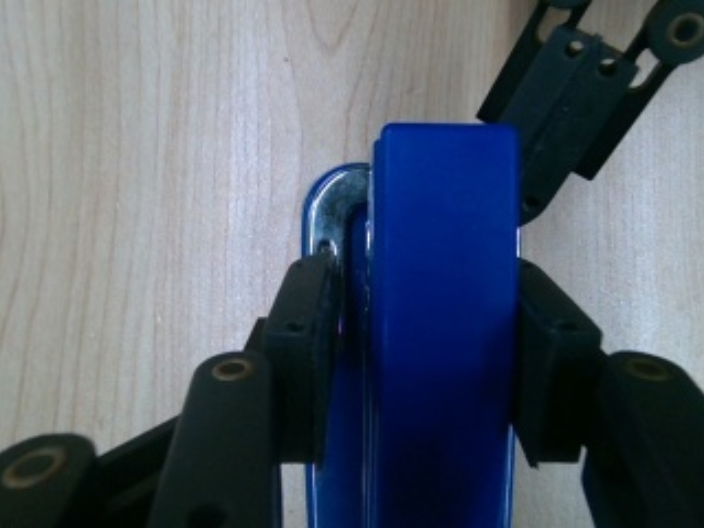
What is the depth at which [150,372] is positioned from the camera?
5.08 inches

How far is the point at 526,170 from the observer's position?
3.47 inches

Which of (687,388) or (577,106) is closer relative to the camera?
(687,388)

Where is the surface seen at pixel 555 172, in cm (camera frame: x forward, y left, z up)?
(8.8, -3.8, 1.7)

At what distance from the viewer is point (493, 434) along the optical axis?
6.9 centimetres

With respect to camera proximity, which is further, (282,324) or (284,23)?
(284,23)

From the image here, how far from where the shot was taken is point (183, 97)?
0.13m

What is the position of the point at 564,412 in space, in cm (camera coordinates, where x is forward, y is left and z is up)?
(6.4, -2.9, -2.0)

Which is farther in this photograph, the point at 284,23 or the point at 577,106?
the point at 284,23

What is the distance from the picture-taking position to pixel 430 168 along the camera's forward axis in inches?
2.74

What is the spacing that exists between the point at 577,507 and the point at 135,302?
5.21 inches

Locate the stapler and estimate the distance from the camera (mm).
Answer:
[443,276], 69 mm

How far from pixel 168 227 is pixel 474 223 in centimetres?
9.2

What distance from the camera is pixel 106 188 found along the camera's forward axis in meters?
0.13

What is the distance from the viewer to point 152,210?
0.13 meters

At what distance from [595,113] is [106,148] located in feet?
0.40

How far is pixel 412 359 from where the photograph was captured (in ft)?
0.23

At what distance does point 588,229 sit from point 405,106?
62 millimetres
